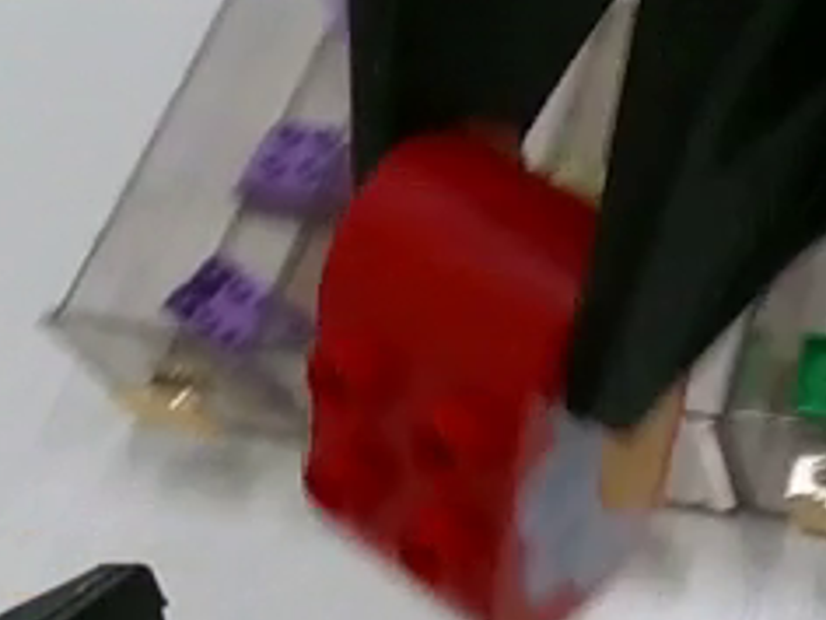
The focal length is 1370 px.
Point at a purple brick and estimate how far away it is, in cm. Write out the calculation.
Position in the image: (302, 169)
Edge pixels: (294, 120), (294, 215)
Span in pixels = 215 - 120 = 95 px
True span ≈ 3.9 cm
Depth = focal length × true span / span in pixels = 1370 × 3.9 / 95 = 56.2 cm
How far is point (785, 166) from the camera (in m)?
0.143
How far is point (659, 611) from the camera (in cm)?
44.0
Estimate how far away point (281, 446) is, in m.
0.500
